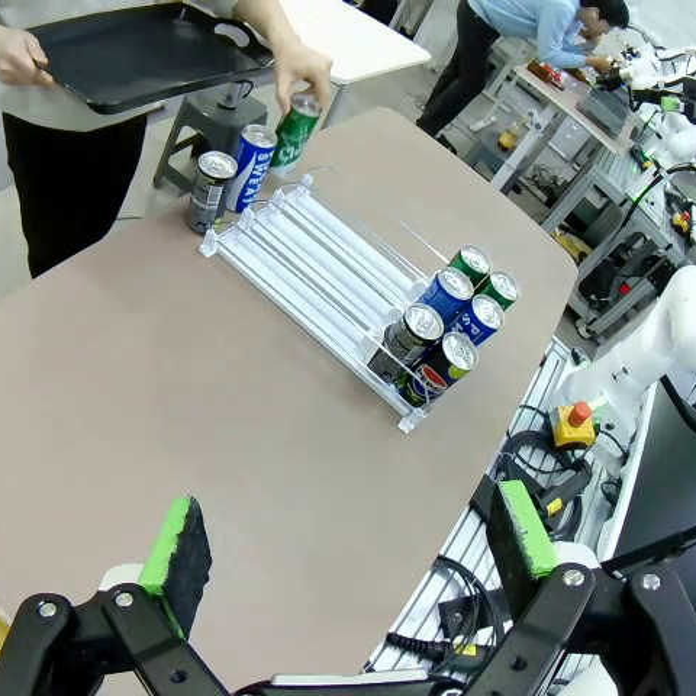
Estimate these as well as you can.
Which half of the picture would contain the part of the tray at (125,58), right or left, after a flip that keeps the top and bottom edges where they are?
Right
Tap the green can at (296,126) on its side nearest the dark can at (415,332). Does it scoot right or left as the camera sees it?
Left
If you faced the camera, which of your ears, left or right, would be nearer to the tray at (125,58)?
Right
